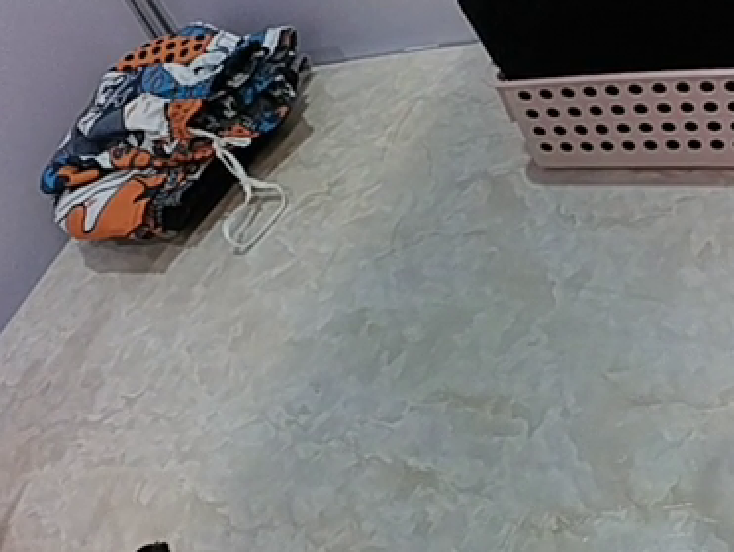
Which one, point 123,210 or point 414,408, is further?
point 123,210

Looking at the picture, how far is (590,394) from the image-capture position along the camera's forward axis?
0.336 meters

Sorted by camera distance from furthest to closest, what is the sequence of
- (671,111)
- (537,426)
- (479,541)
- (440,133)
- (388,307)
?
1. (440,133)
2. (388,307)
3. (671,111)
4. (537,426)
5. (479,541)

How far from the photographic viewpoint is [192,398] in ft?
1.588

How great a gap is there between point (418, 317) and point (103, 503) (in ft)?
0.882

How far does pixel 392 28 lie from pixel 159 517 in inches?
21.50

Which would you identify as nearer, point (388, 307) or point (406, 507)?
point (406, 507)

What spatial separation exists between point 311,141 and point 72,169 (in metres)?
0.254

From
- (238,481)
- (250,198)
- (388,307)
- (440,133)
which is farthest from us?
(250,198)

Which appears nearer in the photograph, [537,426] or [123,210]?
[537,426]

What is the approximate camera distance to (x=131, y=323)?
1.943 ft

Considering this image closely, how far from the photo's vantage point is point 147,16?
87.9 centimetres

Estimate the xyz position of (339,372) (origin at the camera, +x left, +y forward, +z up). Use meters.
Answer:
(0.018, 0.433, -0.062)

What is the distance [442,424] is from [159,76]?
452 mm

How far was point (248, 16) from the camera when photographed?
806 millimetres

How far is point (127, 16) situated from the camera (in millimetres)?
870

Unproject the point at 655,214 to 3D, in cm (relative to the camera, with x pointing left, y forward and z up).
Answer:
(-18.0, 39.3, 3.8)

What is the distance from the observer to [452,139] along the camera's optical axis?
0.549 m

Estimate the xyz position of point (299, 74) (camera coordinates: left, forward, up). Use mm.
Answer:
(81, 753, 230)

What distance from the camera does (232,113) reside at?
621 mm

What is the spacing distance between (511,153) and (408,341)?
0.176 metres

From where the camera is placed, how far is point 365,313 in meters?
0.459

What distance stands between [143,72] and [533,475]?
56.3 centimetres
